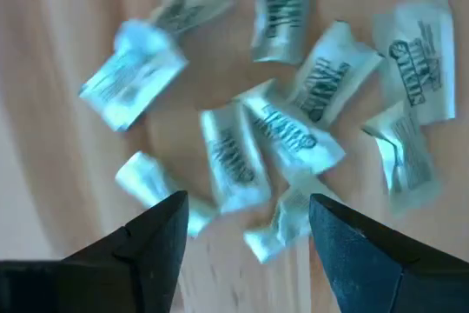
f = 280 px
the packet at x=412, y=30 sideways distance from gripper (m; use signs: + is left): -0.08
required vertical fingertip shift to the packet at x=412, y=30, wrist frame (m; count up as positive): 0.07
